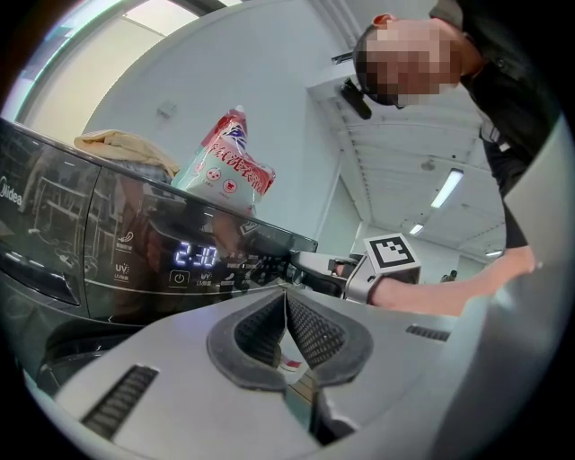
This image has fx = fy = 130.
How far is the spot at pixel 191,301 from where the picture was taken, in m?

Approximately 0.118 m

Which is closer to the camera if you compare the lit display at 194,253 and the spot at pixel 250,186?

The lit display at 194,253

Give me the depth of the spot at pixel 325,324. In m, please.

Approximately 0.062 m

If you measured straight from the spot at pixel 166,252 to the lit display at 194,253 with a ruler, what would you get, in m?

Approximately 0.026 m

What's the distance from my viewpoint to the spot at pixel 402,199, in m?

Approximately 2.900 m

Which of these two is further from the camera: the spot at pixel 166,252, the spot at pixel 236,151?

The spot at pixel 236,151

